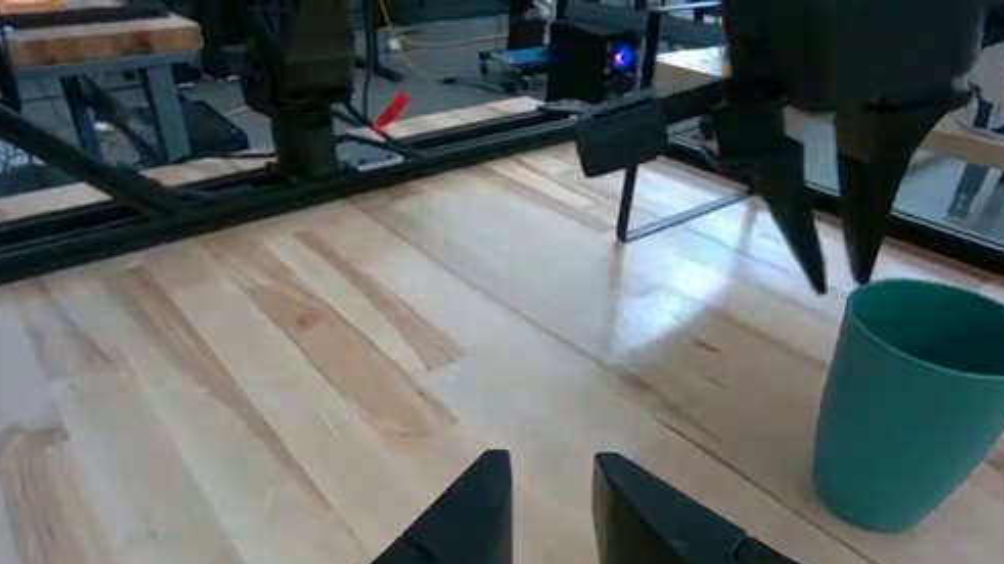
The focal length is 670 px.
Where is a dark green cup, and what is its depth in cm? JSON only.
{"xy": [910, 364], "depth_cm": 25.6}
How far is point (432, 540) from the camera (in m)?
0.073
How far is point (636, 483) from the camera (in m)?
0.093
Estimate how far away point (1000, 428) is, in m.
0.266
